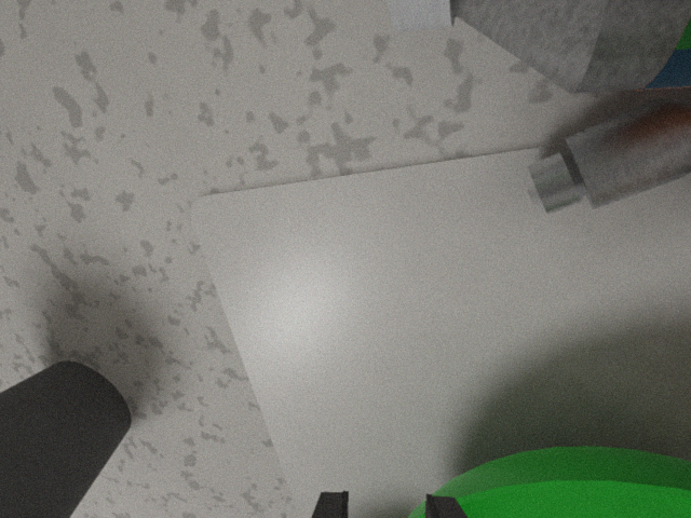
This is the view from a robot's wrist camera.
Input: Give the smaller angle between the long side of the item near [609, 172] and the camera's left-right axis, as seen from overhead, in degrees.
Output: 30
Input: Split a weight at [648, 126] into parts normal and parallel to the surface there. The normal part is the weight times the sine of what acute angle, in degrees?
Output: 48
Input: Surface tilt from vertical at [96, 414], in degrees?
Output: 9
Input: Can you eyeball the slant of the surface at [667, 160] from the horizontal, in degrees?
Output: 10
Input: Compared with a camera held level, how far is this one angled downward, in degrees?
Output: 59
